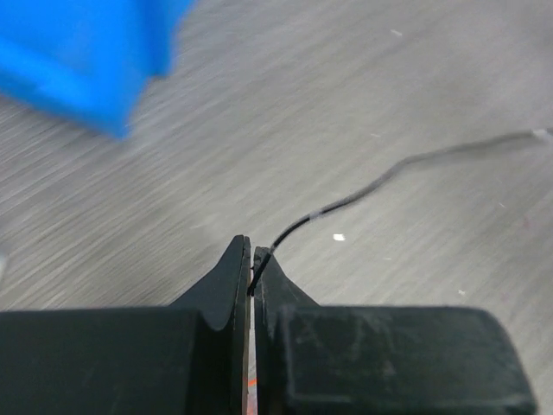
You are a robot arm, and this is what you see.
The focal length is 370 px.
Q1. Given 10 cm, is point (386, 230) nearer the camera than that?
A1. No.

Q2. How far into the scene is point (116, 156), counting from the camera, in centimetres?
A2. 23.6 cm.

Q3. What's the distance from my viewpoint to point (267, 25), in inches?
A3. 10.9 in.

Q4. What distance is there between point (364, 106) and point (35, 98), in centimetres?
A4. 21.4 cm.

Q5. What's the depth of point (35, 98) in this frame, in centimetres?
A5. 19.7 cm.

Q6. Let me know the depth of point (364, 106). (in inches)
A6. 11.1 in.

